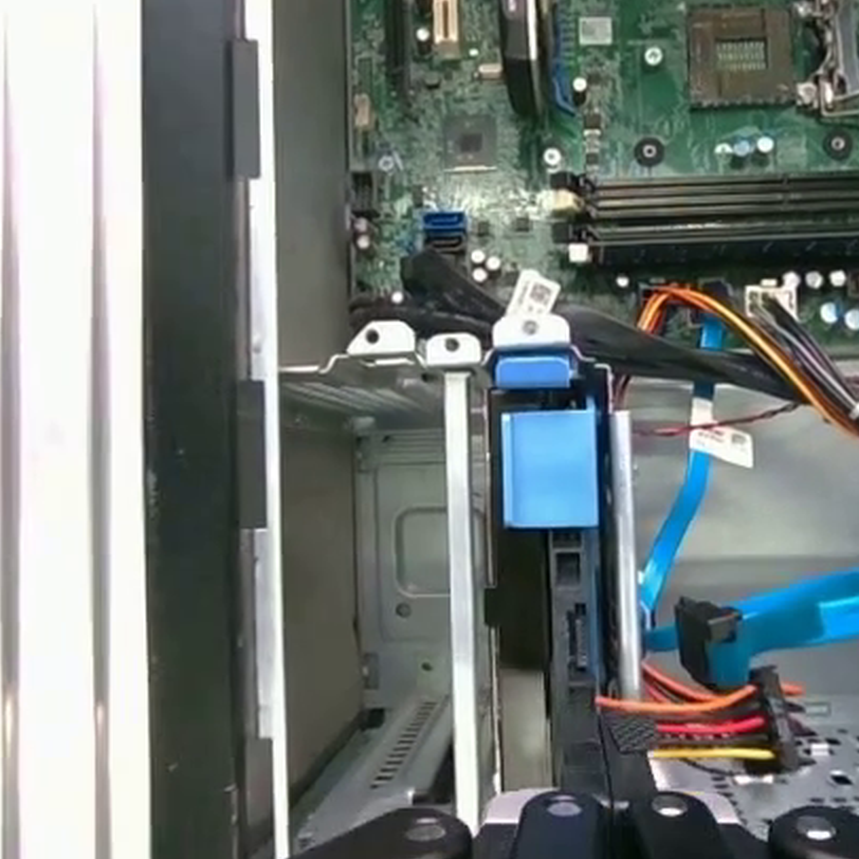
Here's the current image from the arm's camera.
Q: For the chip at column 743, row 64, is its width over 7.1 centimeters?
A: No.
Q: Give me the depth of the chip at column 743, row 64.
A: ~33.3 centimeters.
